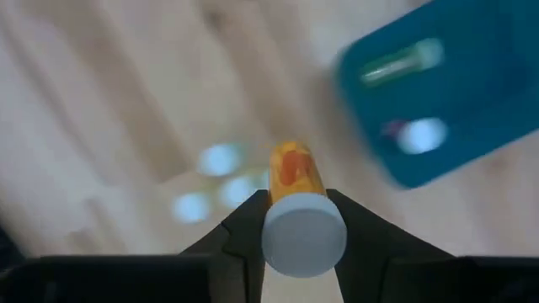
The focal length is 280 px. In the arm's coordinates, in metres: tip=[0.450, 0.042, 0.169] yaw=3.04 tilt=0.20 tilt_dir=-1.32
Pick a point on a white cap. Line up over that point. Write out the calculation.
White cap: at (303, 231)
Where the gripper would land: (298, 199)
Gap right in the image ≈ 0.001 m
Gap up in the image ≈ 0.002 m
Image right, in the arm's axes = (cos(yaw), sin(yaw)) = (cos(3.04), sin(3.04)) = (-0.995, 0.101)
Image up, in the arm's axes = (-sin(yaw), cos(yaw)) = (-0.101, -0.995)
Move = gap right × image right + gap up × image up = 0.001 × (-0.995, 0.101) + 0.002 × (-0.101, -0.995) = (-0.001, -0.002) m
Goal = tip + move = (0.450, 0.042) + (-0.001, -0.002) = (0.449, 0.040) m
Distance to move = √((-0.001)² + (-0.002)²) = 0.002 m
Lined up to begin with (within 0.02 m)? 0.002 < 0.02, so yes
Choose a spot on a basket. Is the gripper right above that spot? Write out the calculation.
Basket: at (446, 101)
Where the gripper would land: (298, 199)
Gap right in the image ≈ 0.151 m
Gap up in the image ≈ 0.041 m
Image right, in the arm's axes = (cos(yaw), sin(yaw)) = (cos(3.04), sin(3.04)) = (-0.995, 0.101)
Image up, in the arm's axes = (-sin(yaw), cos(yaw)) = (-0.101, -0.995)
Move = gap right × image right + gap up × image up = 0.151 × (-0.995, 0.101) + 0.041 × (-0.101, -0.995) = (-0.154, -0.026) m
Goal = tip + move = (0.450, 0.042) + (-0.154, -0.026) = (0.296, 0.016) m
Distance to move = √((-0.154)² + (-0.026)²) = 0.156 m
Lined up (within 0.02 m)? 0.156 ≥ 0.02, so no
